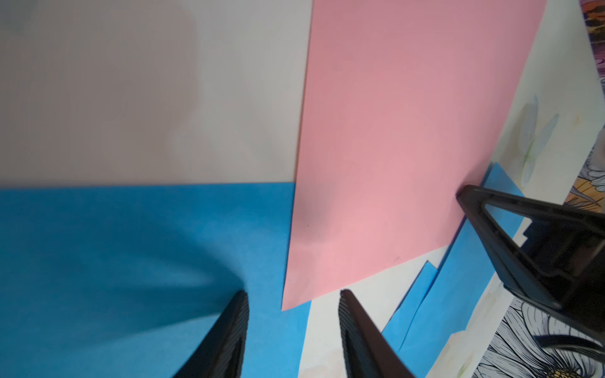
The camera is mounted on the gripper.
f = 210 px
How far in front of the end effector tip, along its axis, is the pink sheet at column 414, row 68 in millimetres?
About 47 millimetres

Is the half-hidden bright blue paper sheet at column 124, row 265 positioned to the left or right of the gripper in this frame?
Left

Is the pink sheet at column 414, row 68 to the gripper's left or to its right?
Right

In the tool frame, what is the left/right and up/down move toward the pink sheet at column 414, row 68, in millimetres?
54 millimetres right and 88 millimetres up

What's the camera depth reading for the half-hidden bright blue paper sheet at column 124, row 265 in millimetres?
About 68 millimetres

